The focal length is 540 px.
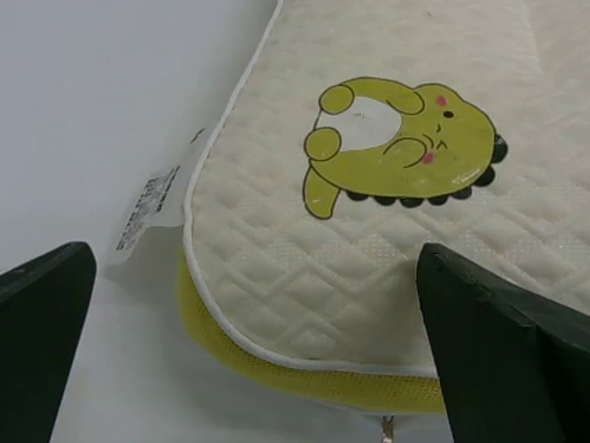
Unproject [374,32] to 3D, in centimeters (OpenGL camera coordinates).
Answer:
(3.1, 7.3, -20.8)

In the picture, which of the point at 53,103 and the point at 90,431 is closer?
the point at 90,431

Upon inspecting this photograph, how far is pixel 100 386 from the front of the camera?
0.211 m

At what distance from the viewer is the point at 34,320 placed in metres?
0.114

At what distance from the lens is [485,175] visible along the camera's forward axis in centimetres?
16.7

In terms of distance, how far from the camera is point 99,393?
20.9 cm

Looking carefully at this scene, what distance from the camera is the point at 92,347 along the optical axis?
0.219m

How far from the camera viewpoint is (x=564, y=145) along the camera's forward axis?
17.4 centimetres

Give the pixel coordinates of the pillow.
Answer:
[490, 104]

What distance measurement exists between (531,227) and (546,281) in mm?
16

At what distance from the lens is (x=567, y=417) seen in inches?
3.07

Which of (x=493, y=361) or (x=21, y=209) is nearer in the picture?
(x=493, y=361)

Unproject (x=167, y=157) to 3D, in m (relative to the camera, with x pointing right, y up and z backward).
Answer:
(-0.065, 0.032, -0.271)

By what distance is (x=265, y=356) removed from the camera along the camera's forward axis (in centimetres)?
15.2

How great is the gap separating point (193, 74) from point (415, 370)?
21.5 cm

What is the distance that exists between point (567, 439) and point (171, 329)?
0.171 metres

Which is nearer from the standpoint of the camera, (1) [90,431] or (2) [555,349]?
(2) [555,349]

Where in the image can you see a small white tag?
(154,204)

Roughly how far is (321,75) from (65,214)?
0.463 ft
